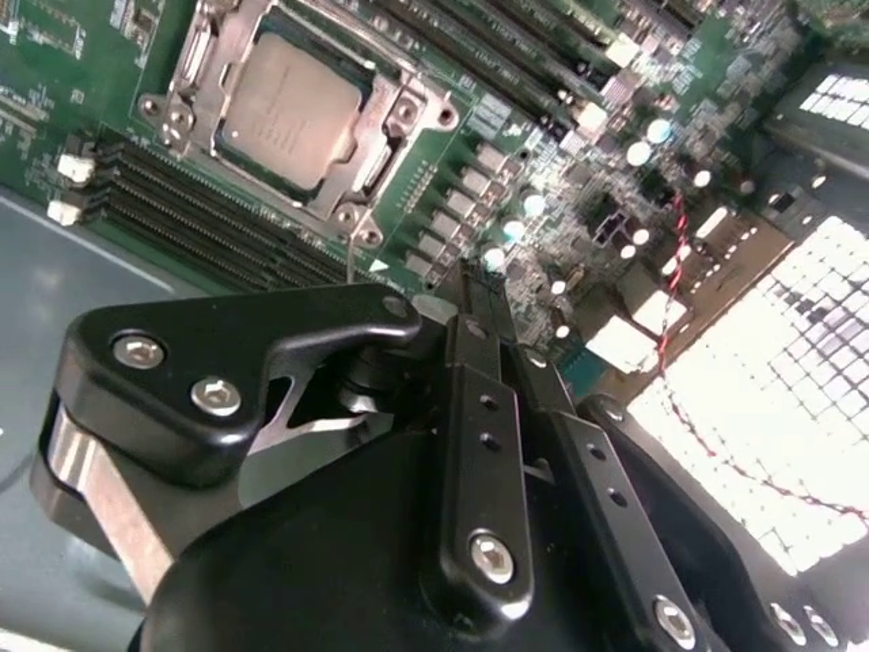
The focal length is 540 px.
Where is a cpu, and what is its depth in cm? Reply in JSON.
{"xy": [292, 110], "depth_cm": 18.9}
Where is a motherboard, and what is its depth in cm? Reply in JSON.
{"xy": [82, 41], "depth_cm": 18.9}
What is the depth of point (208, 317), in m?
0.08
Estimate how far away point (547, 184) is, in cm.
20.5
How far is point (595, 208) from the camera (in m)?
0.21
